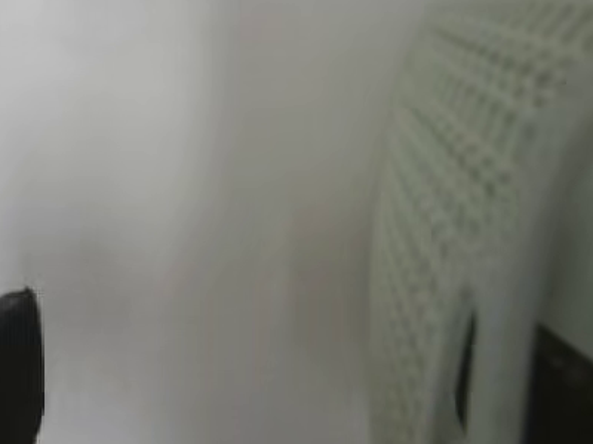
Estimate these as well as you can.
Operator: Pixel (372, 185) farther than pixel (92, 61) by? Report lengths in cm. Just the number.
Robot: 2.5
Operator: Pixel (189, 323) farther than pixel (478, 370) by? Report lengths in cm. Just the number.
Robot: 5.4
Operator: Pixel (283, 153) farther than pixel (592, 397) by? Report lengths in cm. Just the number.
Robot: 6.4
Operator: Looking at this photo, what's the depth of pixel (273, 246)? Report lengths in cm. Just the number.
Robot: 16.4
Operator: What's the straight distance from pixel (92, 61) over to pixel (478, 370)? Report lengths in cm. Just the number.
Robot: 8.8
